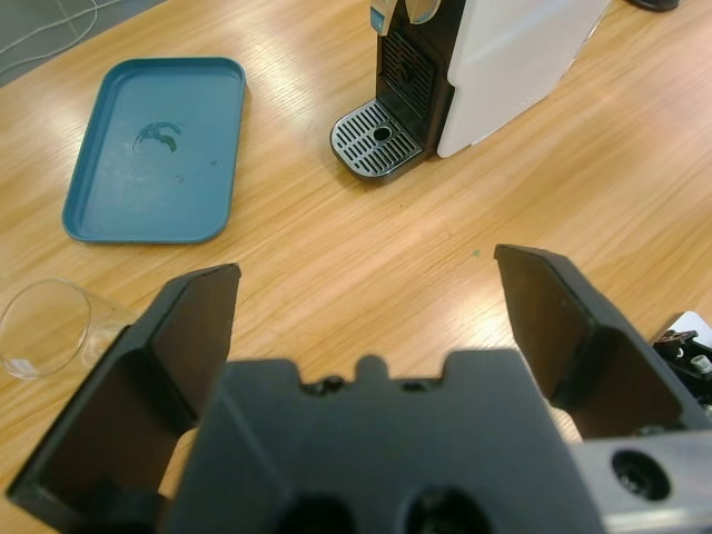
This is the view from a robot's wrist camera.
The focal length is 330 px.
Question: Estimate how far from the lens the teal tray seen at 157,150 is. A rough figure will do.
Answer: 37 cm

Question: Report the depth value at the white coffee machine seen at 501,61. A rough figure will do.
Answer: 27 cm

Question: What is the distance between the camera and the spot at pixel 296,422? A rough figure will do.
Answer: 5 cm

Question: So is the spot at pixel 120,453 further from the camera than 9.6 cm, would you say? Write 1 for yes and 0 for no.
Answer: 0

Question: please estimate depth for the spot at pixel 437,245
A rough figure will do.
Answer: 34 cm

Question: Give the depth of the spot at pixel 66,147 relative to the camera. A rough figure will do.
Answer: 37 cm

Question: Can you tell me which is farther away, the spot at pixel 256,116 or the spot at pixel 88,23?
Answer: The spot at pixel 88,23

